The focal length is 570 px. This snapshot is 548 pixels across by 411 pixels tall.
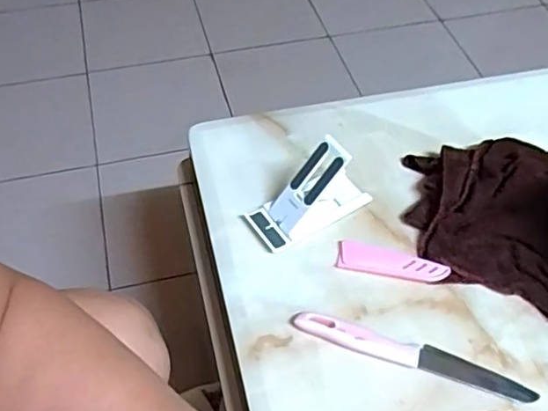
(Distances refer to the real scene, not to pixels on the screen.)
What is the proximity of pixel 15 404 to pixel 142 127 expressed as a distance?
131.3 cm

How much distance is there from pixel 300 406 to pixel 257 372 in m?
0.04

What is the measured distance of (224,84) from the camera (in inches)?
59.34

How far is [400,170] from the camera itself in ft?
1.97

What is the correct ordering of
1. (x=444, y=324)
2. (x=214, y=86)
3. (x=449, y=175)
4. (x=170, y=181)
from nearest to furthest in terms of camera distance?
(x=444, y=324) < (x=449, y=175) < (x=170, y=181) < (x=214, y=86)

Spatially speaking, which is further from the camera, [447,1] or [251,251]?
[447,1]

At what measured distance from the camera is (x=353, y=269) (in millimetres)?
525

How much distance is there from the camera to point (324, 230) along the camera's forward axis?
54.9 cm

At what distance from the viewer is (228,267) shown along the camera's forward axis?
0.52m

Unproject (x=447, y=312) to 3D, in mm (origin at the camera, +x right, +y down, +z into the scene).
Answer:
(149, 93, 503)

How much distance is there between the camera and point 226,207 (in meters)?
0.56

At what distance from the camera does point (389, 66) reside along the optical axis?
5.127 feet

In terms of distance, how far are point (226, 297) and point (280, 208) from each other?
100mm

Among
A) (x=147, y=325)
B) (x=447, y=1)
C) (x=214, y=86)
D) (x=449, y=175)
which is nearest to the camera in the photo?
(x=147, y=325)

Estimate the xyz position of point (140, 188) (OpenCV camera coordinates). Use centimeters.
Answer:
(-26.2, -3.3, 111.0)

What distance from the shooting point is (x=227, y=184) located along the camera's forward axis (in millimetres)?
570

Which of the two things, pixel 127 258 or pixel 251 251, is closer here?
pixel 251 251

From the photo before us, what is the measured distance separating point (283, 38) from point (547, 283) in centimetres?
107.3

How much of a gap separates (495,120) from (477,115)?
2.2cm

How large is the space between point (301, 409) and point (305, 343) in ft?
0.18

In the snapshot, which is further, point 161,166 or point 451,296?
point 161,166

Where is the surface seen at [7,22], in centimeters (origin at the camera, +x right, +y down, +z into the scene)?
(-66.7, -45.8, 140.2)

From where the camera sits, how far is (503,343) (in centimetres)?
48.8
